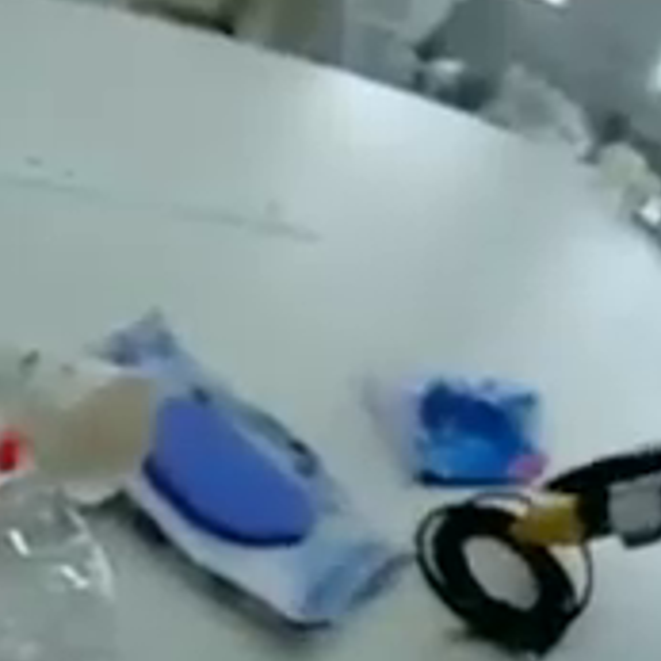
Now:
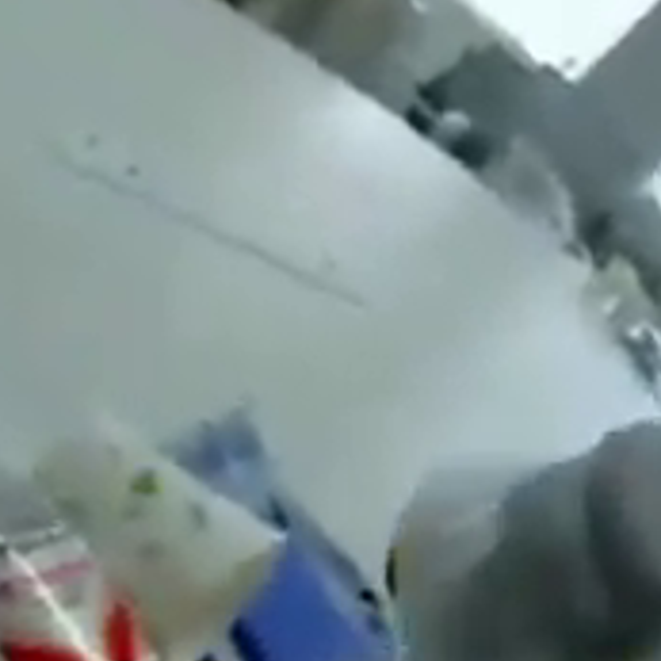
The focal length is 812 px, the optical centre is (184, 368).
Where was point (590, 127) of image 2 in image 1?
[586, 40]
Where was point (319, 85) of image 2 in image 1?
[269, 67]
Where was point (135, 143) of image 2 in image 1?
[72, 152]
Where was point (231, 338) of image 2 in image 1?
[163, 277]
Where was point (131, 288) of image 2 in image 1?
[68, 257]
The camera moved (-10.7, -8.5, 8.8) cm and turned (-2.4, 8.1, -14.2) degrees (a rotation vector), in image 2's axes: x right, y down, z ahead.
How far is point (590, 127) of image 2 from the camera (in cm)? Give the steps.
In image 1: (586, 40)
Lens distortion: too large to triangulate
Estimated depth: about 247.4 cm
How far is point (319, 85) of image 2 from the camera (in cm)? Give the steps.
In image 1: (269, 67)
Lens distortion: too large to triangulate
Estimated depth: about 106.2 cm
